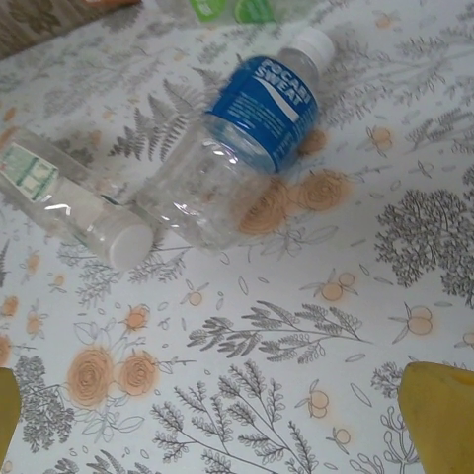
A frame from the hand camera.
Question: Would light from a torch held at the blue bottle at column 251, row 128 have to travel right or left across the picture to reach the white bottle at column 73, row 201?
Answer: Left

Question: To stop the blue bottle at column 251, row 128 from being pushed sideways into the white bottle at column 73, row 201, which side of the blue bottle at column 251, row 128 should a stopper go on, left or right, as the camera sees it?
Answer: Left

